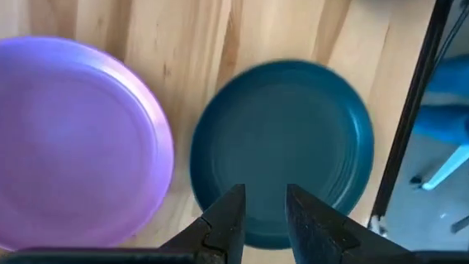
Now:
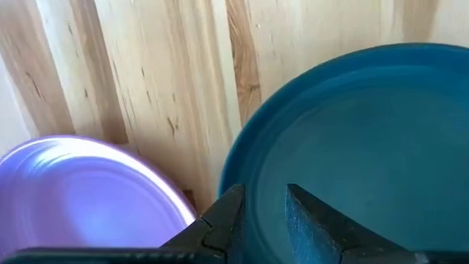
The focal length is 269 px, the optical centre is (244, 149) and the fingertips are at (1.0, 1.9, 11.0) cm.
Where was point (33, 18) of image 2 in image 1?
out of view
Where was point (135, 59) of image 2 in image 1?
[155, 11]
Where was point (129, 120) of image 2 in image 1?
[131, 55]
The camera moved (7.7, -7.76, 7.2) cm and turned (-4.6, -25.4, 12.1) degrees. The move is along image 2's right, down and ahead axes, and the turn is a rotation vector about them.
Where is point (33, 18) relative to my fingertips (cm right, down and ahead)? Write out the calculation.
In image 1: out of view, so can't triangulate
Depth by eye ≈ 18.8 cm
Right of the camera ≈ -15.0 cm
Down from the camera ≈ -9.3 cm
Offset = (right, down, depth) - fingertips = (-15.0, -9.3, 18.8) - (1.0, 1.9, 11.0) = (-16.0, -11.2, 7.8) cm
If I closed now, would that point be between the fingertips? no
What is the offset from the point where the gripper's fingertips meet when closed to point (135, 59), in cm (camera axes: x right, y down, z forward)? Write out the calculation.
In image 1: (155, 11)
Lens distortion: small
With the camera's turn undone = (155, 11) rotated by (4.6, 25.4, -12.1) degrees = (247, 2)
Parallax in x = 247 - 135 = 112 px
Pixels from centre = 247 - 244 = 3 px
Depth = (focal length × move right - pixels from centre × move ahead) / parallax = (269 × 7.7 - 3 × 7.2) / 112 = (2071.3 - 21.6) / 112 = 2049.7 / 112 = 18.3 cm
Right of the camera = (x - centre x) × depth / focal length = (135 - 244) × 18.3 / 269 = -7.4 cm
Down from the camera = (y - centre y) × depth / focal length = (59 - 149) × 18.3 / 269 = -6.1 cm
Offset = (right, down, depth) - fingertips = (-7.4, -6.1, 18.3) - (1.0, 1.9, 11.0) = (-8.4, -8.0, 7.3) cm
If I closed now, would that point be between the fingertips? no
